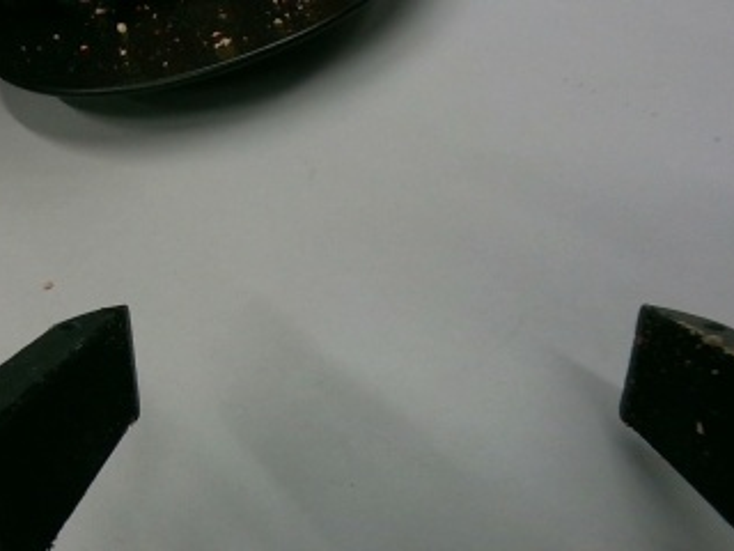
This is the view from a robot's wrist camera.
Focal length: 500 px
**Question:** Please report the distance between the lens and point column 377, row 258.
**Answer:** It's roughly 13.5cm from the lens.

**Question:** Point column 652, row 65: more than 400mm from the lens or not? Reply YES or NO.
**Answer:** NO.

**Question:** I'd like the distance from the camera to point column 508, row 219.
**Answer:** 13.6cm or so.

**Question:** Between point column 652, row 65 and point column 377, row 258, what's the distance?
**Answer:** About 11.0cm, straight-line.

